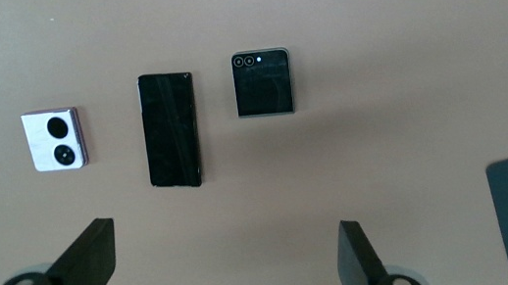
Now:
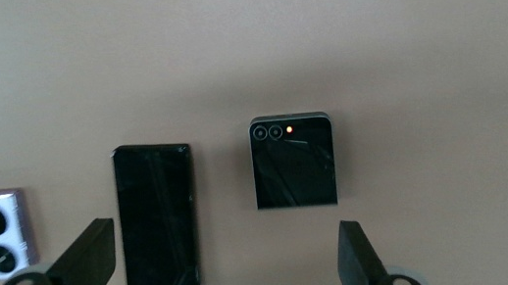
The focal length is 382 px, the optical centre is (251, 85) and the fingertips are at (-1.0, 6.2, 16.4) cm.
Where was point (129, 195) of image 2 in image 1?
[150, 108]
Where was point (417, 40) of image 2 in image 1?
out of view
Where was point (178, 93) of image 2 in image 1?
[182, 35]
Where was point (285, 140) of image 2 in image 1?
[255, 67]
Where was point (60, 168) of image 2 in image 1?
[102, 91]
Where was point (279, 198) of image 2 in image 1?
[254, 108]
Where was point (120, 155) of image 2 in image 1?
[142, 81]
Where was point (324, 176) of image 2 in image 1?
[284, 93]
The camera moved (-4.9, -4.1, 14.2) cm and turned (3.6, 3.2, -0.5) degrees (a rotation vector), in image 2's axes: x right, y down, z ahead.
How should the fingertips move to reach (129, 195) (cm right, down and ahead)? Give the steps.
In image 1: (150, 108)
Lens distortion: small
Without the rotation = (150, 108) rotated by (-3.6, -3.2, 0.5) degrees = (126, 132)
Disparity in y = 132 - 195 = -63 px
Pixels from centre = 132 - 85 = 47 px
Depth = (focal length * move down - pixels from centre * move ahead) / disparity = (382 * (-4.1) - 47 * 14.2) / (-63) = (-1566.2 - 667.4) / (-63) = -2233.6 / (-63) = 35.5 cm
Right of the camera = (x - centre x) * depth / focal length = (129 - 251) * 35.5 / 382 = -11.3 cm
Down from the camera = (y - centre y) * depth / focal length = (195 - 85) * 35.5 / 382 = 10.2 cm
From the fingertips = (right, down, depth) - fingertips = (-11.3, 10.2, 35.5) - (-1.0, 6.2, 16.4) = (-10.3, 4.0, 19.1) cm
Is that point where the fingertips would close? no
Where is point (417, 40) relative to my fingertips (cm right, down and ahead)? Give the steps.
In image 1: out of view, so can't triangulate
Depth ~ 31.9 cm
Right of the camera = (x - centre x) * depth / focal length = (417 - 251) * 31.9 / 382 = 13.9 cm
Down from the camera = (y - centre y) * depth / focal length = (40 - 85) * 31.9 / 382 = -3.8 cm
From the fingertips = (right, down, depth) - fingertips = (13.9, -3.8, 31.9) - (-1.0, 6.2, 16.4) = (14.9, -10.0, 15.5) cm
Is that point where the fingertips would close? no
